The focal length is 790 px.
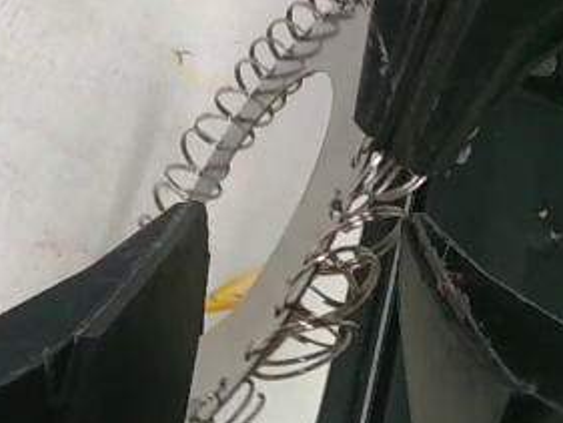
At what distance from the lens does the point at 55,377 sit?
0.250 ft

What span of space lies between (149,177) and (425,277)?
235mm

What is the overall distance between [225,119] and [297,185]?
4.4 centimetres

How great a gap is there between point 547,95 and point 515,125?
31 mm

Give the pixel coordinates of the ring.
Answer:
(261, 77)

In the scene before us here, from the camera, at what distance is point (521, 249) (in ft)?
1.309

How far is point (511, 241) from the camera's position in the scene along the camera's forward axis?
398 mm

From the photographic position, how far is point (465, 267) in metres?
0.112

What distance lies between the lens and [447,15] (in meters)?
0.115

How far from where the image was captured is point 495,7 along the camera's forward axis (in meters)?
0.107

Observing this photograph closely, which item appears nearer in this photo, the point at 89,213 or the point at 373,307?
the point at 89,213

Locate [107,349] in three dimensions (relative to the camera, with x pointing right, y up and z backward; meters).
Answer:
(-0.019, -0.015, -0.089)

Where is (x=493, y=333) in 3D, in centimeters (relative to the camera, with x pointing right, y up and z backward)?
(2.4, -1.3, -8.8)

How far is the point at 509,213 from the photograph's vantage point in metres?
0.403

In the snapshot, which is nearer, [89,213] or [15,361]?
[15,361]

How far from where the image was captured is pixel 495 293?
10.1 centimetres

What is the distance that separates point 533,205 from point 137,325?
13.54 inches

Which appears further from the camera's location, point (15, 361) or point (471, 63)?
point (471, 63)
